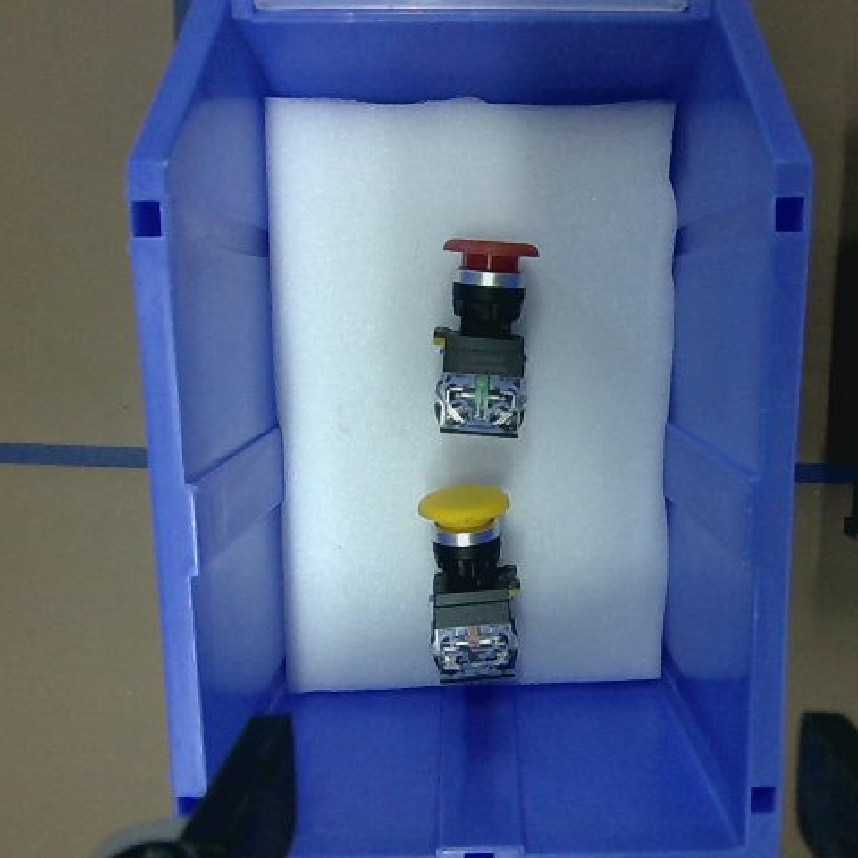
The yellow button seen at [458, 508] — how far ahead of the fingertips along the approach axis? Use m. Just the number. 0.188
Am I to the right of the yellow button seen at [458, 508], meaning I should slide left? yes
